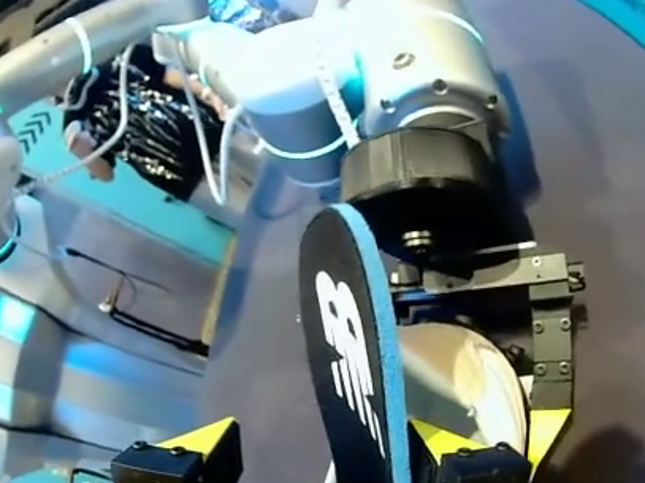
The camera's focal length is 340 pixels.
### Range to pixel column 411, row 132?
Maybe 12.0 cm.

### Which one is more distant from the lens: pixel column 460, row 62 or pixel column 536, row 447?
Looks like pixel column 460, row 62.

### How much distance separates the camera from pixel column 143, row 433?
About 54.8 cm.

### Farther one, pixel column 203, row 227 or pixel column 78, row 231?
Pixel column 203, row 227 is the more distant one.

